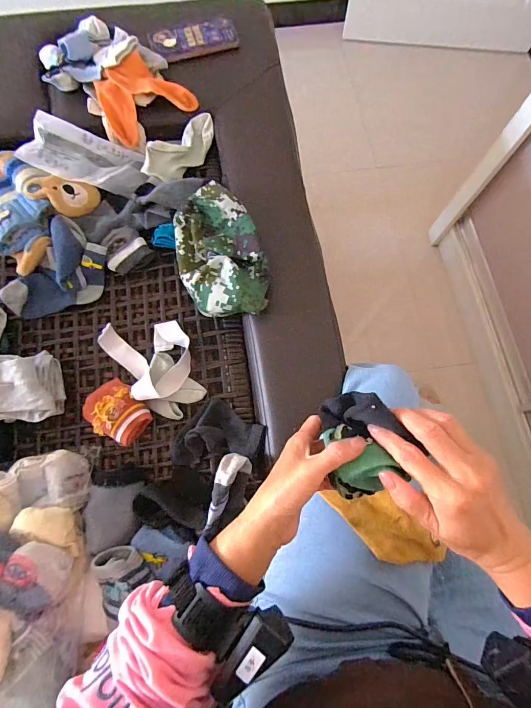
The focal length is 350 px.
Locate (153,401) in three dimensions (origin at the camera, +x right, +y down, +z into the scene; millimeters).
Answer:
(-172, 72, 536)

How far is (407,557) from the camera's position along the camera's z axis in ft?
1.22

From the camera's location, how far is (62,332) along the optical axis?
60.3cm

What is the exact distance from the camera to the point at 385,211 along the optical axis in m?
1.30

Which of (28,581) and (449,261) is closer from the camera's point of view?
(28,581)

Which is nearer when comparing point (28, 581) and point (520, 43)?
point (28, 581)

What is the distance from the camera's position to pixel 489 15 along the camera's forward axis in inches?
54.14

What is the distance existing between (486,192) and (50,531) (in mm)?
1213

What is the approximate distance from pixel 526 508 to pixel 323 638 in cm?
94.4

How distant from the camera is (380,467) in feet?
0.93

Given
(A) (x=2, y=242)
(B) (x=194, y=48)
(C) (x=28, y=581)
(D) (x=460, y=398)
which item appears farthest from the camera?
(D) (x=460, y=398)

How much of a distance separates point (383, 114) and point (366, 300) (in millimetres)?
711

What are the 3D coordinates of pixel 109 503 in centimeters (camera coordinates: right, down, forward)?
(-21.5, 20.6, 48.2)

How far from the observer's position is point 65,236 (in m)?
0.57

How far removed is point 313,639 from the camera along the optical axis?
355 millimetres

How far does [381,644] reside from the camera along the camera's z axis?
344mm

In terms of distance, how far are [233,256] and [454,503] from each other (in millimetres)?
438

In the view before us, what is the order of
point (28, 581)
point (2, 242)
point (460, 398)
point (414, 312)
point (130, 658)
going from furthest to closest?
point (414, 312), point (460, 398), point (2, 242), point (28, 581), point (130, 658)

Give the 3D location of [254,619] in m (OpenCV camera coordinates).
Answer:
(-0.008, 0.205, 0.270)

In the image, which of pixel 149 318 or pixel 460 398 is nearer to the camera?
pixel 149 318

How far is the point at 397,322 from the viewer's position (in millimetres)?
1368

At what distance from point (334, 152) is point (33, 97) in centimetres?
98.1

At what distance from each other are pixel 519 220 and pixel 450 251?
24.9 cm
